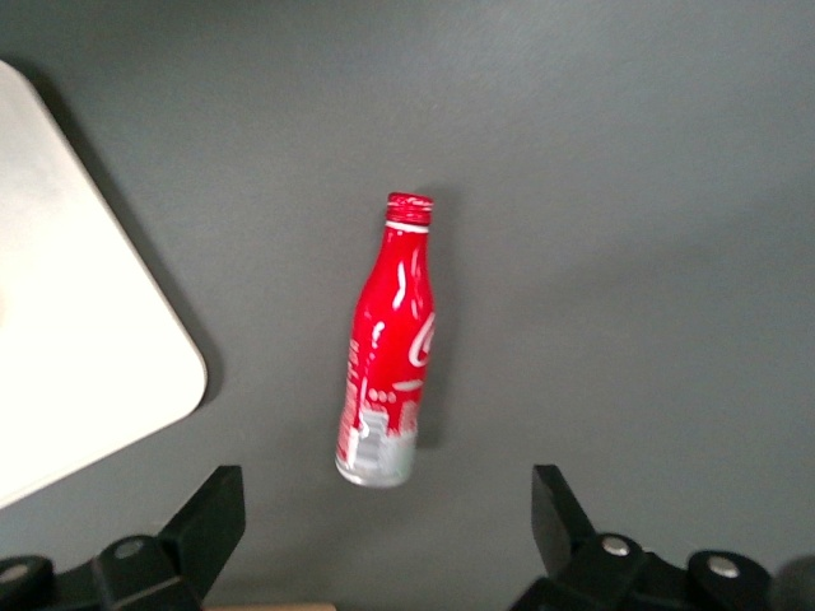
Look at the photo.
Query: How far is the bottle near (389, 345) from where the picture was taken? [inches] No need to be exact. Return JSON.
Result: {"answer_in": 12}
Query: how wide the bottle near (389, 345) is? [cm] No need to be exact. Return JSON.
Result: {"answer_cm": 5}
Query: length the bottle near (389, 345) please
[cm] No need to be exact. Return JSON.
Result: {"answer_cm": 19}
